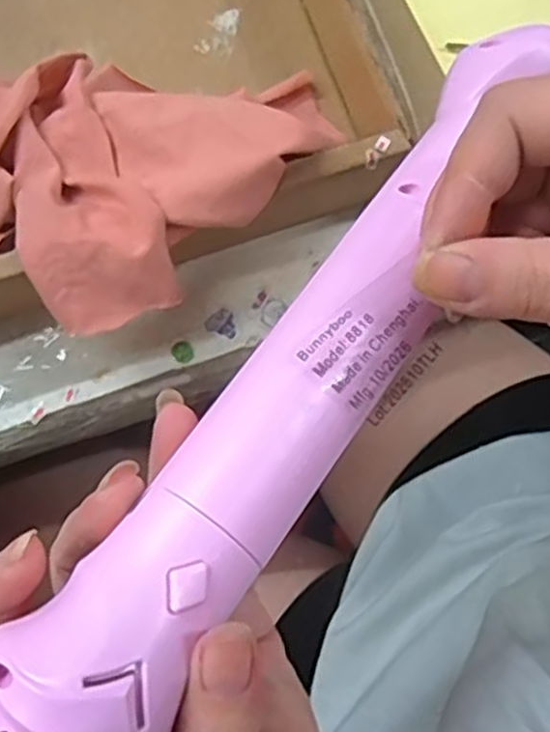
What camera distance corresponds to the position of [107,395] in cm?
37.0

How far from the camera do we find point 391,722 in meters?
0.38

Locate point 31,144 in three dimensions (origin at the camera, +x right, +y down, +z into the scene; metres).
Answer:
(-0.112, -0.102, 0.342)

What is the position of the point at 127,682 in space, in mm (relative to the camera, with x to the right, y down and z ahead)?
(-33, 70, 171)

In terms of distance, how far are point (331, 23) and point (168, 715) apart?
1.127ft

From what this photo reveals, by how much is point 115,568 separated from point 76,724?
0.115 ft

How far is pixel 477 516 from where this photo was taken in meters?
0.42

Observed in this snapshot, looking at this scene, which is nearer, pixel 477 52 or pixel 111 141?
pixel 477 52

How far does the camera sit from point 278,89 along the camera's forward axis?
389 mm

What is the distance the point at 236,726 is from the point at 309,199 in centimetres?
23.7

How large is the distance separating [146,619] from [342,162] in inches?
8.86

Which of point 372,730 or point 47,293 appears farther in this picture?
point 372,730

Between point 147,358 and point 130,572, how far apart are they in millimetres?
198

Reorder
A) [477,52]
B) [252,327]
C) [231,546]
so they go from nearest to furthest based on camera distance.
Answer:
[231,546]
[477,52]
[252,327]

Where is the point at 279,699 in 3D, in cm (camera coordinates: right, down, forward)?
(0.1, 10.2, 23.9)

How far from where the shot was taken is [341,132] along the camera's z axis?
1.292ft

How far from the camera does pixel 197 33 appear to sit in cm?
40.1

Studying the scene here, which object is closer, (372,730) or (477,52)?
(477,52)

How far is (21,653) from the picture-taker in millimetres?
173

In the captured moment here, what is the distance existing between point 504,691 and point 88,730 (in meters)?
0.17

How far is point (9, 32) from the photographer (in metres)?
0.39

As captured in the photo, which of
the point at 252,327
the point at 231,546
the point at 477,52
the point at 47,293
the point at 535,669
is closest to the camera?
the point at 231,546

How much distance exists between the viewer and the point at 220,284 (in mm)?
383
